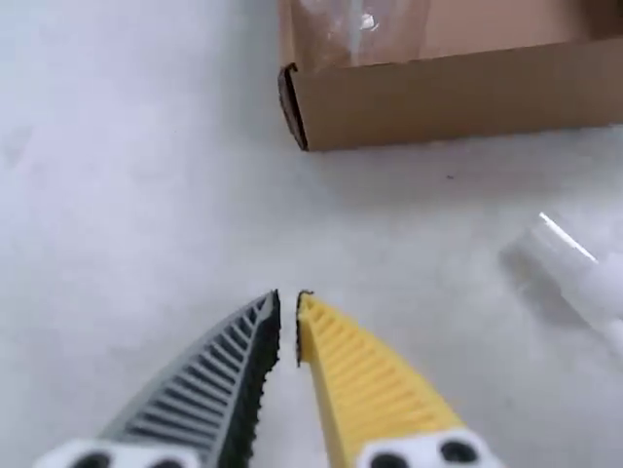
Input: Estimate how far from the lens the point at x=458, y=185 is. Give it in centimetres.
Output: 17.3 centimetres from the camera.
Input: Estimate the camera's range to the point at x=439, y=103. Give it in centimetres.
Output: Roughly 15.7 centimetres.
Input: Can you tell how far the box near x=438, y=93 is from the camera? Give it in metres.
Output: Looks like 0.151 metres.
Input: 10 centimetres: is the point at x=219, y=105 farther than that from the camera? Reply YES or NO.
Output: YES
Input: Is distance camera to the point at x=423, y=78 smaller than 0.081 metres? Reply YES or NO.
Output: NO
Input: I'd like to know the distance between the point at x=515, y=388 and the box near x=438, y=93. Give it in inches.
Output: Just about 4.0 inches.
